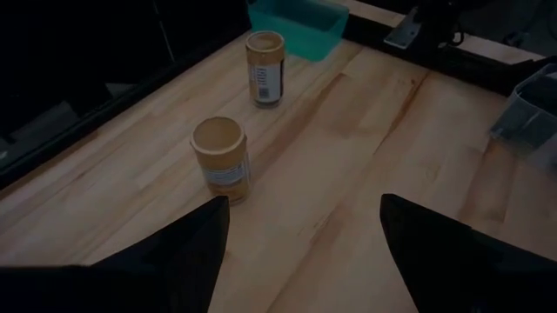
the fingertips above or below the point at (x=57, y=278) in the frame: Above.
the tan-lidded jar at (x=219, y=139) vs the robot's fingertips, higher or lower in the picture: Higher.
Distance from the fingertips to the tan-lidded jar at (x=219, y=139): 21.1 centimetres.
